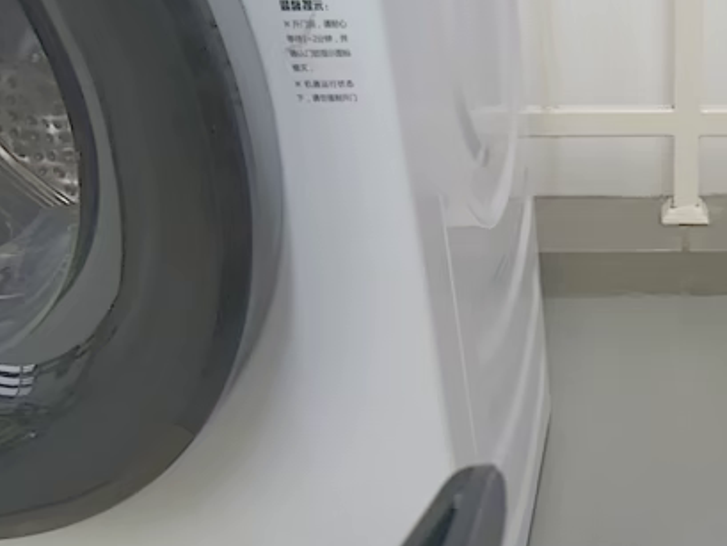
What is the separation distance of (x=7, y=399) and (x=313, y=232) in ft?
0.620

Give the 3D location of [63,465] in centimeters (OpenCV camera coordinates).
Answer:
(-15.1, 10.2, 51.5)

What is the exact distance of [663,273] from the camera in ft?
3.641

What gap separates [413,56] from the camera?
447 millimetres

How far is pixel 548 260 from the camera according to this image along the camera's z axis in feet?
3.748

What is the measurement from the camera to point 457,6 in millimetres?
529

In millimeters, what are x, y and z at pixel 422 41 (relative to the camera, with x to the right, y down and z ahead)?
(30, -115, 459)

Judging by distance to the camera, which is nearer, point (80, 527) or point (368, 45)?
point (368, 45)

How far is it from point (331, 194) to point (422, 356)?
0.095 m

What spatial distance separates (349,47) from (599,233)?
2.655 feet

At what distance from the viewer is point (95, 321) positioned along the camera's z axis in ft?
1.603

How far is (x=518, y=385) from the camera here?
686 mm

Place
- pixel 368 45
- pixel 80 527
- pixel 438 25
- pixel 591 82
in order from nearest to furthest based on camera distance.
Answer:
pixel 368 45 < pixel 438 25 < pixel 80 527 < pixel 591 82

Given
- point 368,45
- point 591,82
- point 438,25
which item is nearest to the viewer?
point 368,45

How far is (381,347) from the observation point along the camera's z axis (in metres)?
0.479

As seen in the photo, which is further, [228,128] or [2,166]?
[2,166]

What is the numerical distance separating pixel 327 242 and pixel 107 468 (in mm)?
168

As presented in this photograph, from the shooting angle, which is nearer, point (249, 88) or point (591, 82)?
point (249, 88)

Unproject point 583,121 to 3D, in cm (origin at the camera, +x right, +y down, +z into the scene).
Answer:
(28.0, -20.0, 113.2)

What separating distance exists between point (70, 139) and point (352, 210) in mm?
157

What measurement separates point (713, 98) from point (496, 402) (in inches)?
29.15

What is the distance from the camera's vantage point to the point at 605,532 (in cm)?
73.6

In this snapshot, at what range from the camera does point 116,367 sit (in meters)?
0.486
